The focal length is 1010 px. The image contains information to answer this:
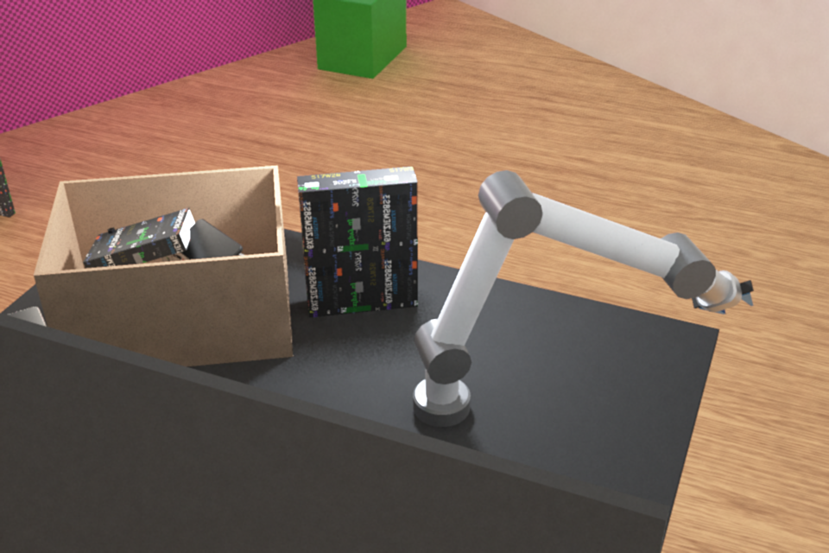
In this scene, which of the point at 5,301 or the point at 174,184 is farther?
the point at 5,301

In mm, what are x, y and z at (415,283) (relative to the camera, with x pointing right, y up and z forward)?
(2, -14, 1887)

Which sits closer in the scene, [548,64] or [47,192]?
[47,192]

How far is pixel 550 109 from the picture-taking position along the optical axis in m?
4.584

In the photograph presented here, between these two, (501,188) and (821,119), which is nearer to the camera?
(501,188)

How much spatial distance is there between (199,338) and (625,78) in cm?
355.0

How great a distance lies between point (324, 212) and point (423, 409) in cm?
38.8

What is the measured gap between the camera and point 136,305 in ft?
5.554

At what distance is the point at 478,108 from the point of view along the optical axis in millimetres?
4594

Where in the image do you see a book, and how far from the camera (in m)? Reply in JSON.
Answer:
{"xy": [142, 241], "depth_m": 1.764}

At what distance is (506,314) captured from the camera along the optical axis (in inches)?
74.83

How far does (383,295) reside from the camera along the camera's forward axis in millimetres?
1892

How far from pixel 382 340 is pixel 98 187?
60.1 centimetres

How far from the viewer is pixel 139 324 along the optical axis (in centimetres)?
171.6

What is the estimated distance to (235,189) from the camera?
6.315 feet

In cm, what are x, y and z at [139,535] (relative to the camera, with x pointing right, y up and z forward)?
(-38.6, -36.3, 142.1)

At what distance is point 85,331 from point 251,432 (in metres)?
0.639

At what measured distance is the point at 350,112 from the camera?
4.565m
